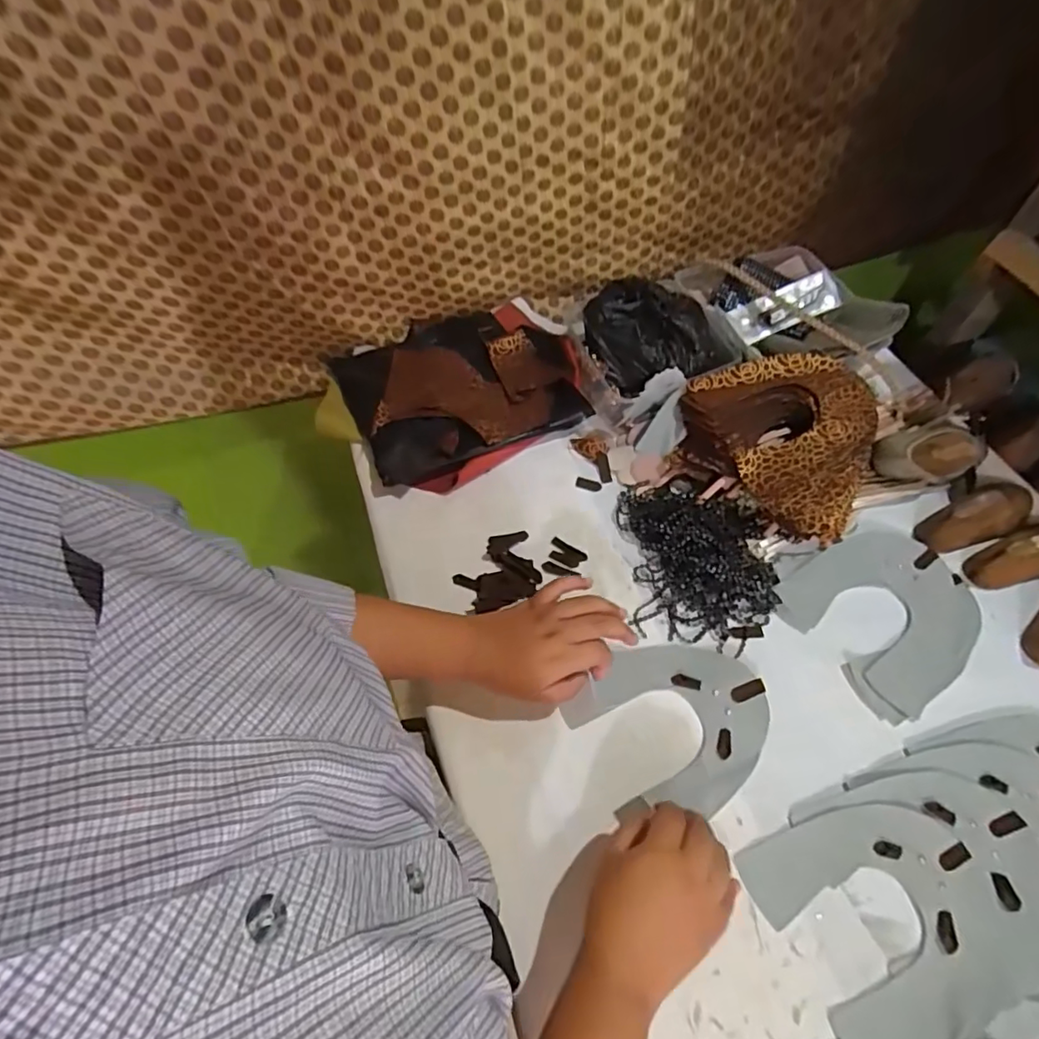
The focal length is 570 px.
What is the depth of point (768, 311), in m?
0.675
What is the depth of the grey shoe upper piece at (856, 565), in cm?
53.8
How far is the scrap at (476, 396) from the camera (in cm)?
65.2
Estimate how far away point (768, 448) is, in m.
0.550
